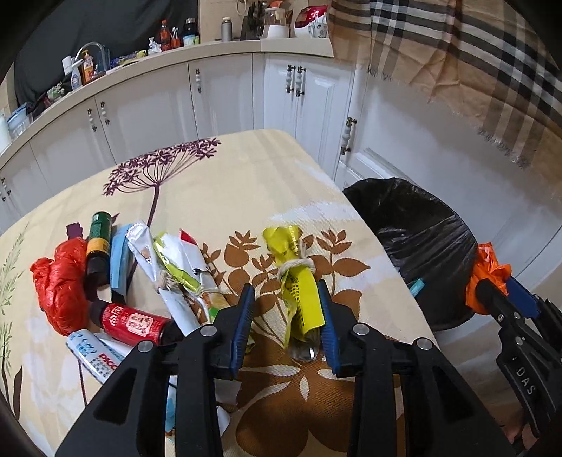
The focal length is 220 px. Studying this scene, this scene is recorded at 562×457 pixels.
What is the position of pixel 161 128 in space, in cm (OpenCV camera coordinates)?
(-56.4, -49.4, 78.0)

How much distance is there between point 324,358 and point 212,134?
108.6 centimetres

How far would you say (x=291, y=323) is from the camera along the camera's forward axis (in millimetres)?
104

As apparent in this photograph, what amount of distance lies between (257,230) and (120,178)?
0.697 feet

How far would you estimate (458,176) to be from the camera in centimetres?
31.3

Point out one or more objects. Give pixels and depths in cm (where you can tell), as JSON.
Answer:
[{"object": "green-capped bottle", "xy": [98, 243], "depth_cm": 12.8}, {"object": "plaid cloth", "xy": [457, 53]}, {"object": "floral tablecloth", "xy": [211, 183], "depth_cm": 20.2}, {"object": "red can", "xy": [134, 323], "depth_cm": 9.0}, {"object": "red plastic bag", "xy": [60, 281]}, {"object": "trash bin", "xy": [415, 225], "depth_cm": 36.4}]

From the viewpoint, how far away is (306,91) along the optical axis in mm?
631

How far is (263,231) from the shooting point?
16.2 cm

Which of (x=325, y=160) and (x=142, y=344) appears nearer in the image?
(x=142, y=344)

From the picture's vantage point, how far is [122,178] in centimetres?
21.6

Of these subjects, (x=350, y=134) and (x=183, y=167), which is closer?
(x=183, y=167)

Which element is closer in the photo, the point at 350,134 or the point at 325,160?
the point at 350,134

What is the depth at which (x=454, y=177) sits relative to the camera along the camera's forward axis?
12.68 inches

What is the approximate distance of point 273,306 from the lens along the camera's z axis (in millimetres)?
127

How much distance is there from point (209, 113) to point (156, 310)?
1.001 metres

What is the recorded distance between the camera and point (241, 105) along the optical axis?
0.901 metres

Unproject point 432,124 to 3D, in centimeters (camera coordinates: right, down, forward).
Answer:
(30.4, -22.8, 31.9)

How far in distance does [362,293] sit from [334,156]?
60.7 centimetres
